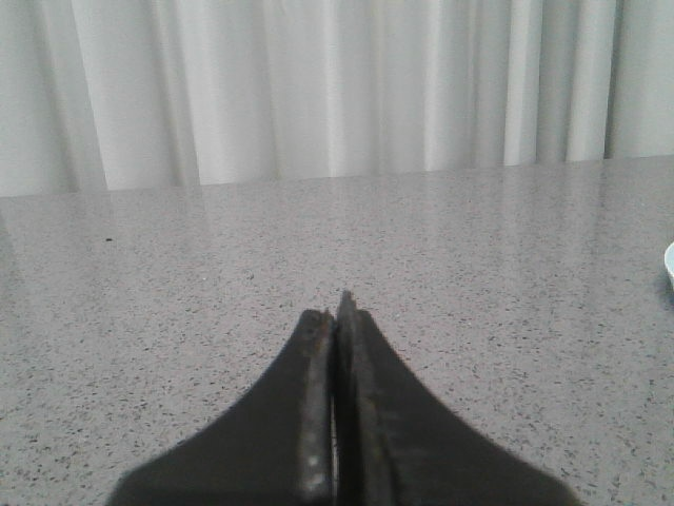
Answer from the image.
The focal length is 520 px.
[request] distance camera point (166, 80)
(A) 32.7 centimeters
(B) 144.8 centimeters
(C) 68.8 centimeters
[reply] (C) 68.8 centimeters
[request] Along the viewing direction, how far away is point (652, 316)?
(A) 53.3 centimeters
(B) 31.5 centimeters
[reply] (B) 31.5 centimeters
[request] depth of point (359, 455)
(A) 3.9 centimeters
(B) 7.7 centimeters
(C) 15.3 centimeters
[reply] (B) 7.7 centimeters
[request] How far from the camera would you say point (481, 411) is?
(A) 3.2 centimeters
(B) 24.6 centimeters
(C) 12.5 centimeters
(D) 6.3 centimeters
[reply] (B) 24.6 centimeters
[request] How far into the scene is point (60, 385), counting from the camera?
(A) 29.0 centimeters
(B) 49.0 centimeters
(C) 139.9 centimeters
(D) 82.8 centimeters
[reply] (A) 29.0 centimeters
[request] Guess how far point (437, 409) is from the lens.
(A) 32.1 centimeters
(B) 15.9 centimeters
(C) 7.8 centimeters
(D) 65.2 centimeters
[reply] (C) 7.8 centimeters
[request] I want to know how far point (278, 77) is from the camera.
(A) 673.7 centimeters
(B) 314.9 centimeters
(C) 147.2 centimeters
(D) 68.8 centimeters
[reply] (D) 68.8 centimeters
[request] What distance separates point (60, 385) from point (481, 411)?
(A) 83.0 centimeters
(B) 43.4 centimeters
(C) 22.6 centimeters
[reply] (C) 22.6 centimeters
